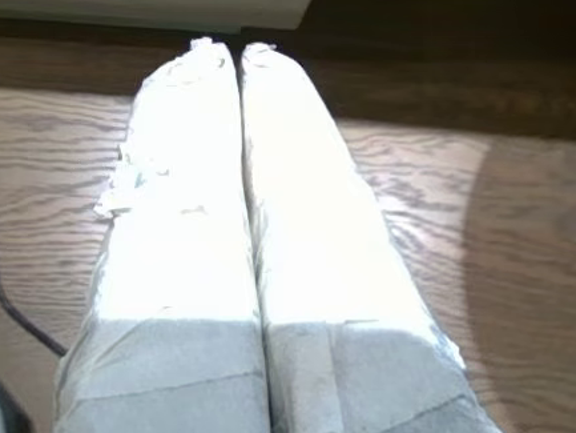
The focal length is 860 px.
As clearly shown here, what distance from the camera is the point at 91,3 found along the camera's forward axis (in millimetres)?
788

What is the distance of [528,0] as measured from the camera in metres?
0.990

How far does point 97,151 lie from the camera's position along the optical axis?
2.919 feet

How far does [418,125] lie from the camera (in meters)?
0.947

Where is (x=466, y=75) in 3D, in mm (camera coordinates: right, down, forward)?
(192, -156, 965)

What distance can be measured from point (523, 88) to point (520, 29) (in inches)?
2.68

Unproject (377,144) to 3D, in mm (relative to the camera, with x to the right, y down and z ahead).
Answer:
(92, -78, 937)

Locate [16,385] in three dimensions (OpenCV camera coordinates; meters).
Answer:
(-0.272, 0.170, 0.845)

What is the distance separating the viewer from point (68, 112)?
89.5 cm

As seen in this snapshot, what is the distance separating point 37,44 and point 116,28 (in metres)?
0.088

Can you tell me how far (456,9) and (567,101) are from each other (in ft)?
0.508

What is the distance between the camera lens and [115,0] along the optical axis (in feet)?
2.556

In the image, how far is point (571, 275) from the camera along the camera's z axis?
950 millimetres

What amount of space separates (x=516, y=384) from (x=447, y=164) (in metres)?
0.231

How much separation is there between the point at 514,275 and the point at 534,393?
0.388ft

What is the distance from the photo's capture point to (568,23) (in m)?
0.993

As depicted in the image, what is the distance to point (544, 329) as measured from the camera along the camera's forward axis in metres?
0.936
